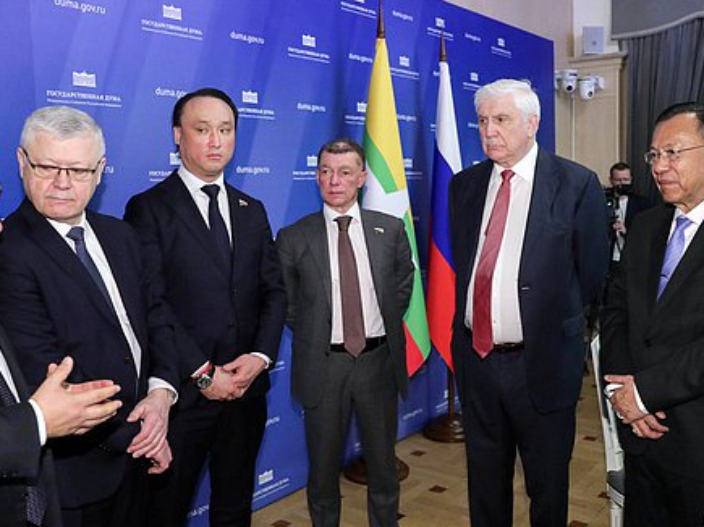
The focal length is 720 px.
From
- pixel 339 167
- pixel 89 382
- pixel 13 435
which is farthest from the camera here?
pixel 339 167

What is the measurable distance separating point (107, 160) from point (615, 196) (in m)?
4.33

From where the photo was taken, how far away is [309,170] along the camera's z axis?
143 inches

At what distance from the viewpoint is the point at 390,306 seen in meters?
2.78

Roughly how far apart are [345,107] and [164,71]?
1115 mm

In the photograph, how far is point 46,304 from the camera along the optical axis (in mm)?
1794

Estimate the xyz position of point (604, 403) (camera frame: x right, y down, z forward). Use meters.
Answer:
(0.87, 0.48, 2.42)

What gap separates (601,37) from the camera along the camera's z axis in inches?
245

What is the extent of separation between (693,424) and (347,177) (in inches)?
58.5

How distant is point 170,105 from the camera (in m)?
2.98

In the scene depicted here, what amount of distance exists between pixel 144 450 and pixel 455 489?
2.04 metres

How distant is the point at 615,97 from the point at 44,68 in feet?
16.4

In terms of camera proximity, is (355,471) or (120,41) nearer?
(120,41)

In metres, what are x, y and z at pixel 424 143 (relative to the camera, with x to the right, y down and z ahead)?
(0.45, -0.75, 4.43)

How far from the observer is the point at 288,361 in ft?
11.7

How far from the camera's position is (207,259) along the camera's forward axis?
7.76 feet

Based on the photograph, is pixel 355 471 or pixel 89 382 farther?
pixel 355 471

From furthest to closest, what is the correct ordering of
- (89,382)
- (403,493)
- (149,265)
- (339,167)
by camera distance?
(403,493), (339,167), (149,265), (89,382)

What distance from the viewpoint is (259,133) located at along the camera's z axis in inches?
133

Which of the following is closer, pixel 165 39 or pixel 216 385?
pixel 216 385

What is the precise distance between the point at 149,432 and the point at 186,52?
1.72 m

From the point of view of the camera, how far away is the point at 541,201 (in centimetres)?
230

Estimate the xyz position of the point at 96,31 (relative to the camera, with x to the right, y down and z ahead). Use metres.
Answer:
(-0.93, -0.85, 2.72)
